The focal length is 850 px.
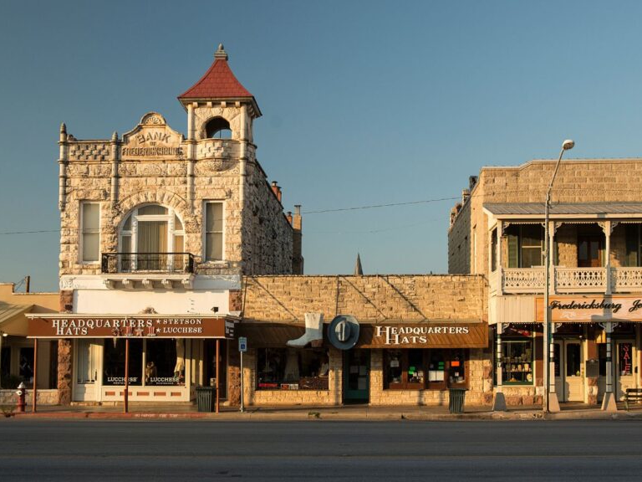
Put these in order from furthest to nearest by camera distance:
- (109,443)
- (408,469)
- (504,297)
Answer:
(504,297)
(109,443)
(408,469)

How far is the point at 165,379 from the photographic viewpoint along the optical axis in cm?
3139

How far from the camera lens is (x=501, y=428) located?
73.7ft

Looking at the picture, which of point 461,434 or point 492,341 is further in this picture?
point 492,341

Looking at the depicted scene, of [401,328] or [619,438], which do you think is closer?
[619,438]

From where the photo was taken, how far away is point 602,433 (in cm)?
2040

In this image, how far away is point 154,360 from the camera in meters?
31.7

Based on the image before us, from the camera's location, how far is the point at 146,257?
31465 millimetres

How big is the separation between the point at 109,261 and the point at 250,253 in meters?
5.29

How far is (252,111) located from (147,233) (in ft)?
19.9

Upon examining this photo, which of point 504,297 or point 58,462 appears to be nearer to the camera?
point 58,462

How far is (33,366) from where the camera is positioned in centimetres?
3631

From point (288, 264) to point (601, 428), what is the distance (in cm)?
2701

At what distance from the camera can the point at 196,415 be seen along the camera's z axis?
89.8 ft

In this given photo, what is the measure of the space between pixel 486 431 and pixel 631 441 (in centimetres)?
390

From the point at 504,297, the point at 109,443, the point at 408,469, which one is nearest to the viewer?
the point at 408,469

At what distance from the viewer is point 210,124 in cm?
3317

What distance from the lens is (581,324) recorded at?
30184mm

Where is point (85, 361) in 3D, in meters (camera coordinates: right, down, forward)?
(-8.87, 4.52, 31.88)

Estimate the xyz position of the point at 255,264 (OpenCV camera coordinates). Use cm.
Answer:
(-263, 95, 3390)

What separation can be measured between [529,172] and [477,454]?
16.8 meters

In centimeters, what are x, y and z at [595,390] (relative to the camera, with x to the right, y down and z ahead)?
(968, 526, 2989)

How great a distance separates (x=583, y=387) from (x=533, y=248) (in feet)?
17.2
